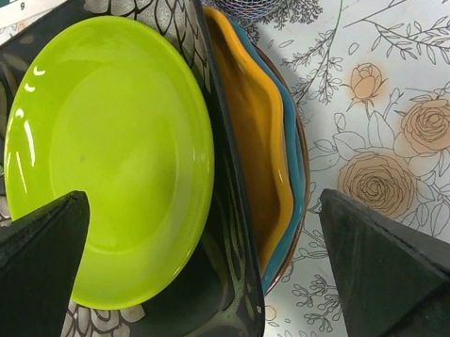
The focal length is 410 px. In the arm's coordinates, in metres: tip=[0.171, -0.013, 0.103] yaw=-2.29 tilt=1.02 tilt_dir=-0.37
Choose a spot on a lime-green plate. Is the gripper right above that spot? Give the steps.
Lime-green plate: at (108, 136)
Where the gripper would land: (233, 196)
Error right in the picture ≈ -0.076 m
Error up in the picture ≈ 0.029 m
Picture right, in the arm's axes = (cos(yaw), sin(yaw)) = (cos(-2.29), sin(-2.29)) = (-0.659, -0.752)
Picture up, in the arm's axes = (-sin(yaw), cos(yaw)) = (0.752, -0.659)
Move = error right * picture right + error up * picture up = -0.076 * (-0.659, -0.752) + 0.029 * (0.752, -0.659) = (0.072, 0.038) m
New position = tip + move = (0.171, -0.013) + (0.072, 0.038) = (0.243, 0.025) m
Distance to move = sqrt(0.072^2 + 0.038^2) = 0.081 m
Lined up (within 0.02 m)? 0.081 >= 0.02, so no
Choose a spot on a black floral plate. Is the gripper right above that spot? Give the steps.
Black floral plate: at (200, 322)
Where the gripper would land: (233, 196)
Error right in the picture ≈ -0.021 m
Error up in the picture ≈ -0.058 m
Picture right, in the arm's axes = (cos(yaw), sin(yaw)) = (cos(-2.29), sin(-2.29)) = (-0.659, -0.752)
Picture up, in the arm's axes = (-sin(yaw), cos(yaw)) = (0.752, -0.659)
Move = error right * picture right + error up * picture up = -0.021 * (-0.659, -0.752) + (-0.058) * (0.752, -0.659) = (-0.030, 0.054) m
New position = tip + move = (0.171, -0.013) + (-0.030, 0.054) = (0.141, 0.041) m
Distance to move = sqrt((-0.030)^2 + 0.054^2) = 0.062 m
Lined up (within 0.02 m)? 0.062 >= 0.02, so no
